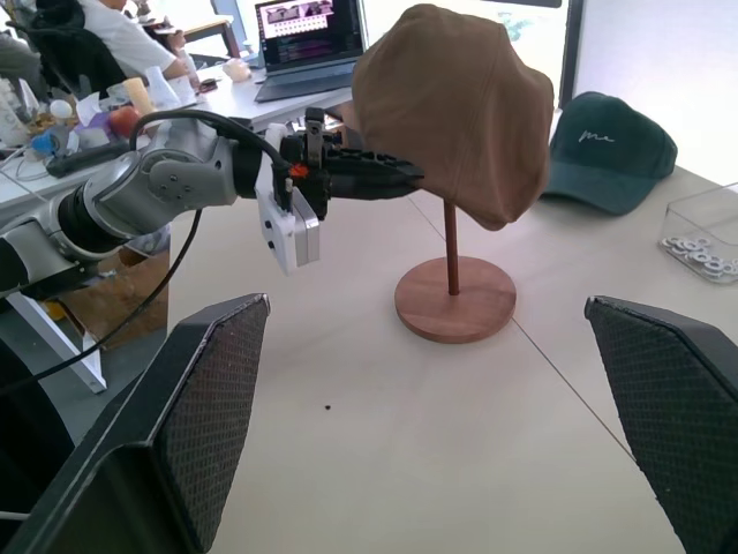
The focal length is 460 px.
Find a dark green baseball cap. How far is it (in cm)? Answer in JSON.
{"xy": [597, 144], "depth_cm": 68.2}
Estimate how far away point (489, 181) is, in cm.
38.5
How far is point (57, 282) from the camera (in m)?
0.39
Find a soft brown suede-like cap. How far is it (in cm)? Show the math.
Location: (446, 98)
Edges: (377, 42), (548, 170)
Span in pixels = sqrt((548 - 377)^2 + (170 - 42)^2) = 214 px
Actual span ≈ 18.3 cm
Distance = focal length * actual span / span in pixels = 460 * 18.3 / 214 = 39.3 cm
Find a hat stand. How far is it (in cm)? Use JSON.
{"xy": [454, 300], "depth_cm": 52.4}
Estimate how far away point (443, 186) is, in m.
0.39
